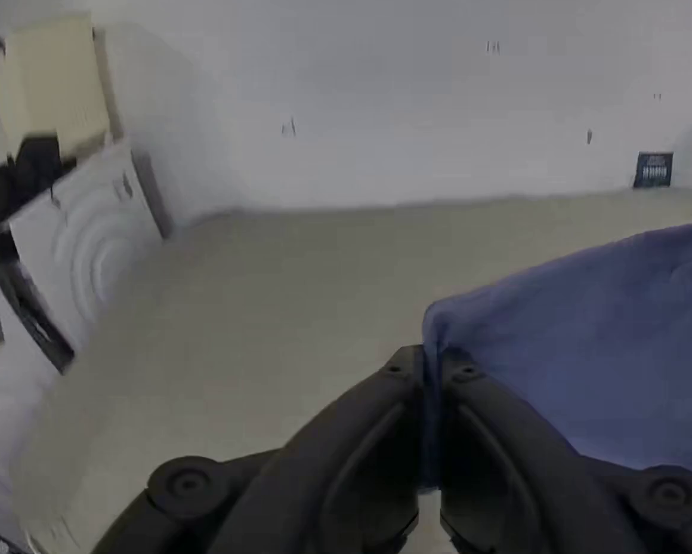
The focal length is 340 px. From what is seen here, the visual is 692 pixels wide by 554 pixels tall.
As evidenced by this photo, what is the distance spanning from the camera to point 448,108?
0.856m

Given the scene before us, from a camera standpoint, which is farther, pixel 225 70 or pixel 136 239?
pixel 136 239

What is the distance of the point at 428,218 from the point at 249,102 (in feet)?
2.176

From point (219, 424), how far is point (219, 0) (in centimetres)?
108.0

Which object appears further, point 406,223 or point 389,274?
point 406,223

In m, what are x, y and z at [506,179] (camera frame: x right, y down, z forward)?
(0.505, -0.302, 0.959)

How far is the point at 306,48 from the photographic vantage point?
32.29 inches

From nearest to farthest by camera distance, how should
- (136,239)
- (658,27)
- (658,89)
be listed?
1. (658,27)
2. (658,89)
3. (136,239)

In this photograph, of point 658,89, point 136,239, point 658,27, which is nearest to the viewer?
point 658,27

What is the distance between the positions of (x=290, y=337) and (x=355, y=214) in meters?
0.498

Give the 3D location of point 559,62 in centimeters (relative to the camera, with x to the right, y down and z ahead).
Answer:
(59.3, -60.7, 69.3)

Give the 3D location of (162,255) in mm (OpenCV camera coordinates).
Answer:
(-601, -42, 1026)

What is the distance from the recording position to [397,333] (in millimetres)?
628

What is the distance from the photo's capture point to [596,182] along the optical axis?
2.940 ft

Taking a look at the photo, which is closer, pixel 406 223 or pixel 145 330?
pixel 145 330

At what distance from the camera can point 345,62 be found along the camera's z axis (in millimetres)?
830

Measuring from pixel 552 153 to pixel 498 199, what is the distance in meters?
0.238

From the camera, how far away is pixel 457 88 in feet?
2.664

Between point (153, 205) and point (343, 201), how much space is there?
2.717 ft

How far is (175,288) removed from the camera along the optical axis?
34.00 inches

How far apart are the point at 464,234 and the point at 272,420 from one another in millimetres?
635

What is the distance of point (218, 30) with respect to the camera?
0.820 meters

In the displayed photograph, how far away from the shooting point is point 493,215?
88.3 centimetres
